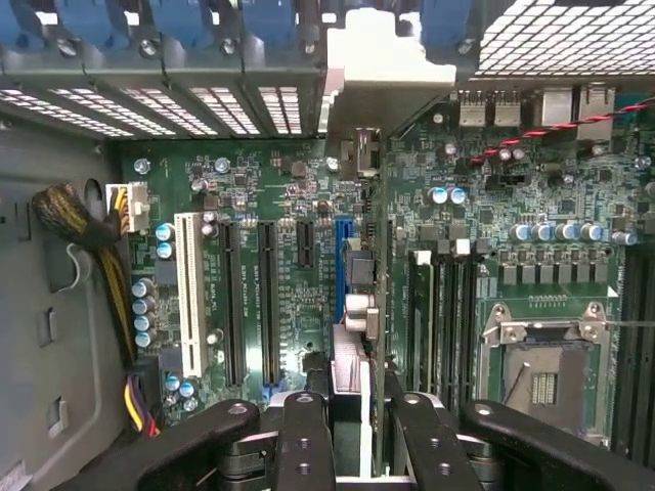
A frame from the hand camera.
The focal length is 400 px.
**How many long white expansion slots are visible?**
One white slot

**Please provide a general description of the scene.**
The view shows a green circuit board mounted in a grey metal enclosure, with expansion slots on the left and a processor socket on the right. A black gripper reaches in from the bottom towards an upright green card near the centre. Bundled power wires run along the left side, and a twisted red and black wire crosses the upper right.

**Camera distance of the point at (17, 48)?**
~3.9 in.

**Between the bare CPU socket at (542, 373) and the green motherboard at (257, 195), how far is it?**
~7.5 in.

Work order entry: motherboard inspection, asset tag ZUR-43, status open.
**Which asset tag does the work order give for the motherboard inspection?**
The work order gives the asset tag as ZUR-43.

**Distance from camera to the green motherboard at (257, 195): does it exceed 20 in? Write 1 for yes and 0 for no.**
0

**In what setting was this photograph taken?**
Inside an open computer case

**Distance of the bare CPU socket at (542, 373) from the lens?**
~9.1 in.

